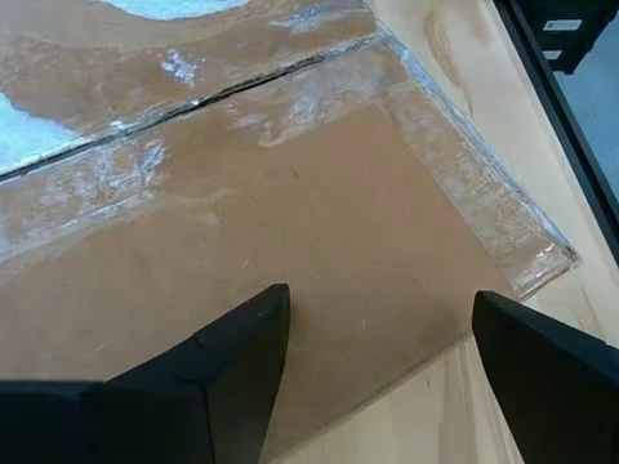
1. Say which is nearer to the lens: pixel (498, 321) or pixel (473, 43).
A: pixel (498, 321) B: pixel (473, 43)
A
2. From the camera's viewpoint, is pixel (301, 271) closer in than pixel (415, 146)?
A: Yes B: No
A
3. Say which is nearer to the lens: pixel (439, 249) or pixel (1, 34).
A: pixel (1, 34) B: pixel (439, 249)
B
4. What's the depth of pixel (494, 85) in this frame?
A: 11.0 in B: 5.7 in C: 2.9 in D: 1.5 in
A
